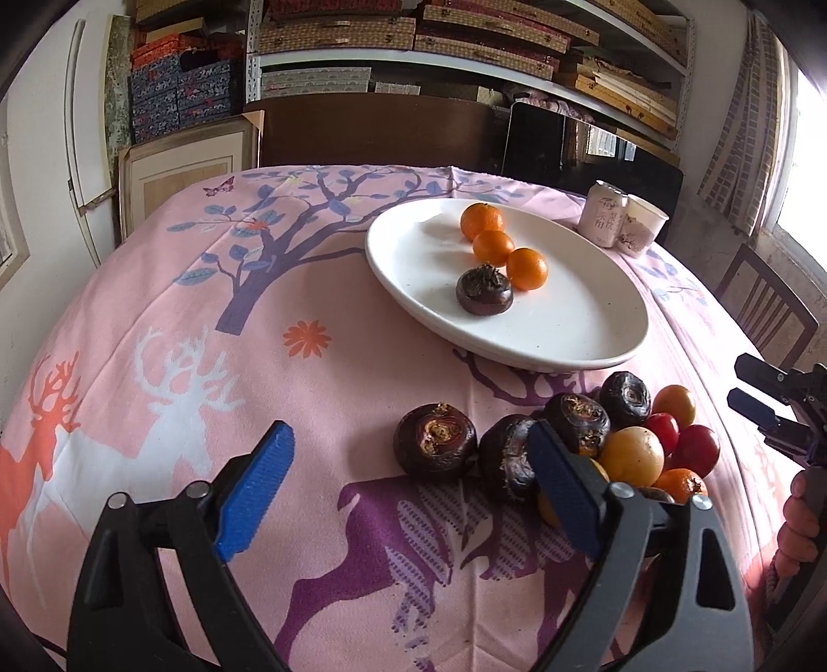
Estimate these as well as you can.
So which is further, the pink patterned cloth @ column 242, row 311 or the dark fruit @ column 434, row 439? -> The pink patterned cloth.
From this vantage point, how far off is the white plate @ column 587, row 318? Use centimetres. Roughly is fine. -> 25 centimetres.
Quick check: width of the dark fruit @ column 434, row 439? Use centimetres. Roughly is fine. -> 4 centimetres.
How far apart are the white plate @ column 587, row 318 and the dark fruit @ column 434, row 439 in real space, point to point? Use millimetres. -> 190 millimetres.
